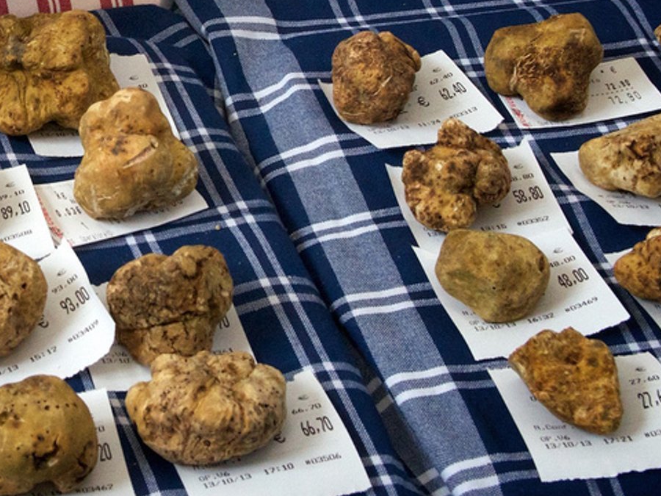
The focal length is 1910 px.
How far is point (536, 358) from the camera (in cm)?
64.0
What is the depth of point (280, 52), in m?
0.751
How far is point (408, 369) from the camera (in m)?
0.651
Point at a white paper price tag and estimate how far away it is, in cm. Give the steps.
Position in the image: (554, 307)
Opposite edges: (449, 313), (610, 290)
Span in pixels = √((610 − 449)² + (313 − 290)²) = 163 px
Physical span ≈ 5.7 cm
Distance from the camera = focal length × physical span / span in pixels = 1910 × 5.7 / 163 = 66.8 cm
